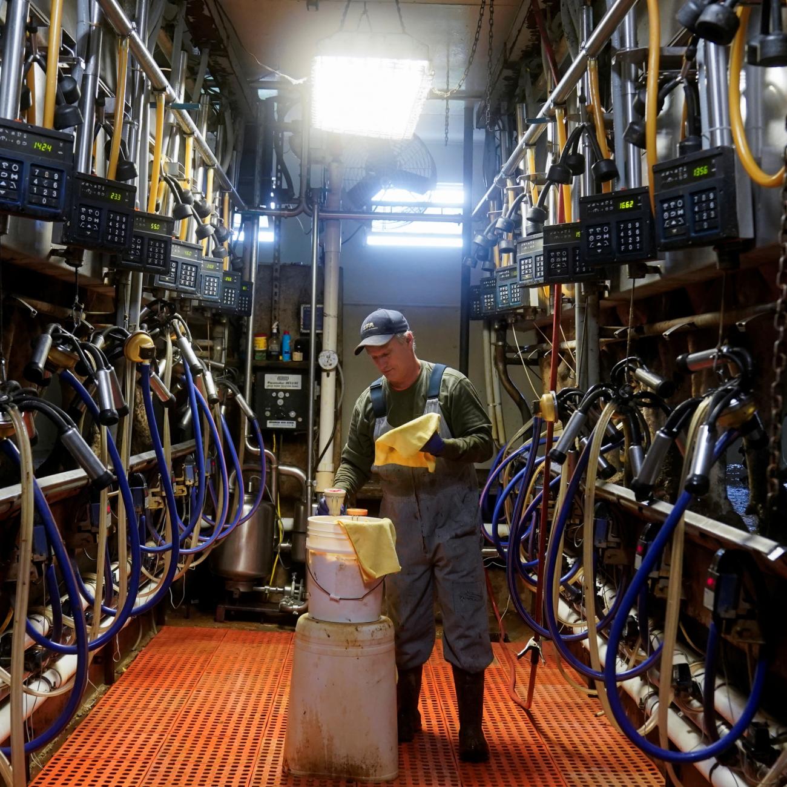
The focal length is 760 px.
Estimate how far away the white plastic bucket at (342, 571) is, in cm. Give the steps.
Edges: (343, 516), (343, 623)
True span ≈ 36.5 cm
Span in pixels = 623 − 516 = 107 px
Depth = focal length × true span ÷ span in pixels = 760 × 36.5 ÷ 107 = 259.3 cm
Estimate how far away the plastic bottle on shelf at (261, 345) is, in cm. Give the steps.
Edges: (260, 334), (260, 360)
True span ≈ 20.8 cm
Span in pixels = 360 − 334 = 26 px
Depth = focal length × true span ÷ span in pixels = 760 × 20.8 ÷ 26 = 608.0 cm
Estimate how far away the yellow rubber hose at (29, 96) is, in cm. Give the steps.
Edges: (31, 63), (31, 124)
True span ≈ 19.6 cm
Span in pixels = 124 − 63 = 61 px
Depth = focal length × true span ÷ span in pixels = 760 × 19.6 ÷ 61 = 244.2 cm
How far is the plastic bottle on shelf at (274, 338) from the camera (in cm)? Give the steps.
Edges: (275, 321), (273, 359)
True span ≈ 29.9 cm
Span in pixels = √((275 − 273)² + (359 − 321)²) = 38 px
Depth = focal length × true span ÷ span in pixels = 760 × 29.9 ÷ 38 = 598.0 cm
